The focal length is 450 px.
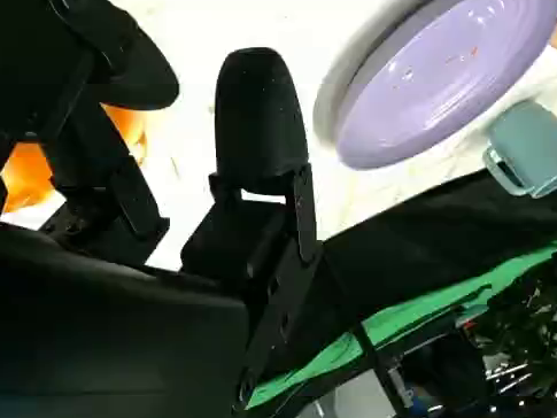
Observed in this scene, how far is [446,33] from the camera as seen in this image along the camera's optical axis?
1.069ft

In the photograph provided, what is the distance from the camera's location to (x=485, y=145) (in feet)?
1.945

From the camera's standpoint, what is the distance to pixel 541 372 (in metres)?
3.501

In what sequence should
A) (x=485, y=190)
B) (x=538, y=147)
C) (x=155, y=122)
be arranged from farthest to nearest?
(x=485, y=190) > (x=538, y=147) > (x=155, y=122)

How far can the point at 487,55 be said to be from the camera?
1.233 feet

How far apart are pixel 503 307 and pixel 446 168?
3528 mm

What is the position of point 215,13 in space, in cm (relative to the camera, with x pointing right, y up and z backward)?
(-3.1, 9.7, -21.8)

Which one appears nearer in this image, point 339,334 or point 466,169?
point 466,169

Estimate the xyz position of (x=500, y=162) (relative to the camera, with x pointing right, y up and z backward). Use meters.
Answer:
(0.287, 0.061, -0.594)

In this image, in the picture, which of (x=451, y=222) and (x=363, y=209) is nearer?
(x=363, y=209)

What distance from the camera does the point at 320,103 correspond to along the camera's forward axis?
32.8 centimetres

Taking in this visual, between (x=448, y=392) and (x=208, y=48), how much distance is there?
3.020 m

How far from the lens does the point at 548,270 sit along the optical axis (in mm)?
3627

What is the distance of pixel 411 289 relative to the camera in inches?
36.38

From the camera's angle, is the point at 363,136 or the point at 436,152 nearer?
the point at 363,136

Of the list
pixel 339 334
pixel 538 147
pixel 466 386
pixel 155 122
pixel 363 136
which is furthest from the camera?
pixel 466 386

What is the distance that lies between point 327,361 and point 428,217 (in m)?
0.373

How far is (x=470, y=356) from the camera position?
9.097 ft

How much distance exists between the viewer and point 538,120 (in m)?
0.513

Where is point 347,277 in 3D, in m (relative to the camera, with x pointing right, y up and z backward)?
(0.139, -0.139, -0.925)

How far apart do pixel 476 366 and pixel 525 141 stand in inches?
103.46

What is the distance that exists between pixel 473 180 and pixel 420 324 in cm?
45.0

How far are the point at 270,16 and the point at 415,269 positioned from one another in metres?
0.794
